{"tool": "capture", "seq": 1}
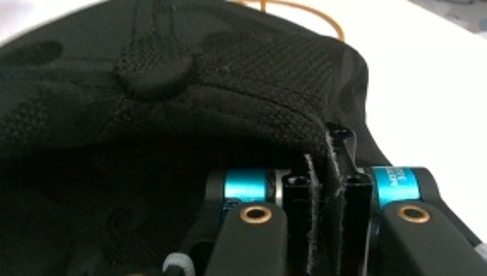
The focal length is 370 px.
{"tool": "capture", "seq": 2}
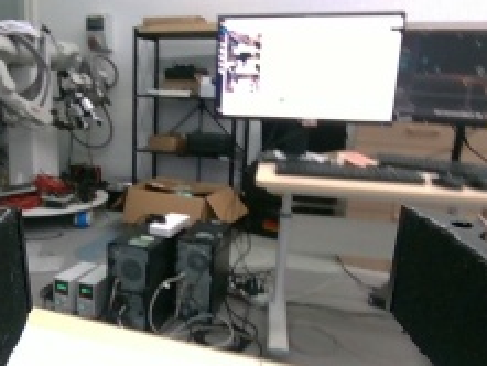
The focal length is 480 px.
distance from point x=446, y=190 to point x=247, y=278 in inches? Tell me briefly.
Roughly 40.2 inches.
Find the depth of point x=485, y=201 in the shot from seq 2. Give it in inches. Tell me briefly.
53.6 inches or so.
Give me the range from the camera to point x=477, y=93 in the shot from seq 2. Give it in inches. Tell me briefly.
Close to 66.7 inches.
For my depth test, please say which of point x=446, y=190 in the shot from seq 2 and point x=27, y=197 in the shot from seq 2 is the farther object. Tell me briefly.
Probably point x=27, y=197 in the shot from seq 2.
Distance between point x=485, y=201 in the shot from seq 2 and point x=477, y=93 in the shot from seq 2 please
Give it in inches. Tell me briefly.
19.1 inches
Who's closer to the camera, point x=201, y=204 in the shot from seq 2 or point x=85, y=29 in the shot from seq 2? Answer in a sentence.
Point x=201, y=204 in the shot from seq 2 is nearer.
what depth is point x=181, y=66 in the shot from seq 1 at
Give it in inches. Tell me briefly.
Depth: 3.3 inches.
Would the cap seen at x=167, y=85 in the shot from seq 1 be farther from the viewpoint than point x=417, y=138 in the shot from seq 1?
No
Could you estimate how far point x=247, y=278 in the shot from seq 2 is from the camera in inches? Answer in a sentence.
I'd say 86.5 inches.
